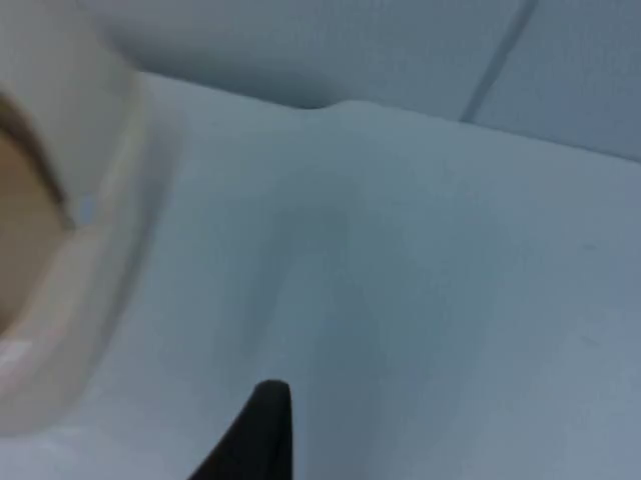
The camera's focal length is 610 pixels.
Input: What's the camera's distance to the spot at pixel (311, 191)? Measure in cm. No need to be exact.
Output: 54
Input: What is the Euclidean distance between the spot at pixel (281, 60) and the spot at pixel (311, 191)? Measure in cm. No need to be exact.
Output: 15
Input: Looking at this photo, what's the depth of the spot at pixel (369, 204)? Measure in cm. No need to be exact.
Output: 54
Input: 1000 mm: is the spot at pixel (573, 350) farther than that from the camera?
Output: no
